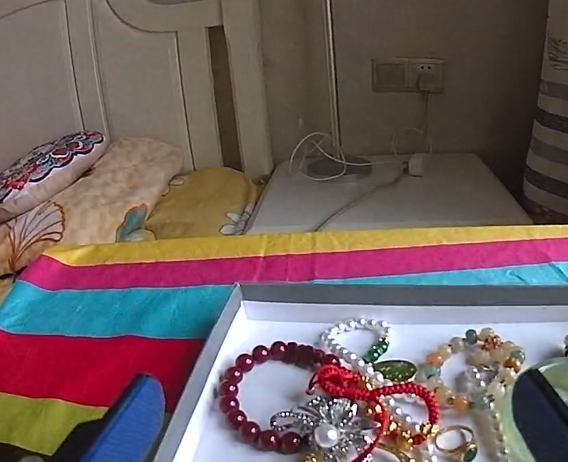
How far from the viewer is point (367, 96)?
3.206 feet

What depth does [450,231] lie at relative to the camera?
37.9 cm

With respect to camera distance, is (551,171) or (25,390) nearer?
(25,390)

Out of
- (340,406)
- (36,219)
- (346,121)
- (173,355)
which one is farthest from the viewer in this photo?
(346,121)

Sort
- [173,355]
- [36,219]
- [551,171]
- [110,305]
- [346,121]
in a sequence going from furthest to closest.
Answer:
[346,121] > [36,219] > [551,171] > [110,305] > [173,355]

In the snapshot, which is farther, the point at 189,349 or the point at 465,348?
the point at 189,349

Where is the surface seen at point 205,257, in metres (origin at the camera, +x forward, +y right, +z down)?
(0.387, -0.073, 0.024)

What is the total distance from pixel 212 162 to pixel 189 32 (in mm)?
338

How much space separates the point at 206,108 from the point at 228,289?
77.1cm

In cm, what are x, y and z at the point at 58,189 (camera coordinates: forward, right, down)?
(80.5, -48.1, -9.2)

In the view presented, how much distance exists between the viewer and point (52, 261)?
15.71 inches

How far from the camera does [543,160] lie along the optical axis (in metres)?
0.689

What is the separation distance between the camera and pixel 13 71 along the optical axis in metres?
1.012

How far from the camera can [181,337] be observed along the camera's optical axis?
0.292 meters

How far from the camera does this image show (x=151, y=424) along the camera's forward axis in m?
0.100

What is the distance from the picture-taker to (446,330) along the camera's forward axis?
0.259 metres

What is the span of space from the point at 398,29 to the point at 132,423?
1006mm

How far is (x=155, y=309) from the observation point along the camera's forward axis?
0.324 metres

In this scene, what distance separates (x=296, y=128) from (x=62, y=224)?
1.960 feet

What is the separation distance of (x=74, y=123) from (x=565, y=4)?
1212 mm

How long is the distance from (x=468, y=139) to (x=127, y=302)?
36.42 inches

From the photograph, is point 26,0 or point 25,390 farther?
point 26,0

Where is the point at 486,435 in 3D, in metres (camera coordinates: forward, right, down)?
(0.182, 0.103, 0.106)
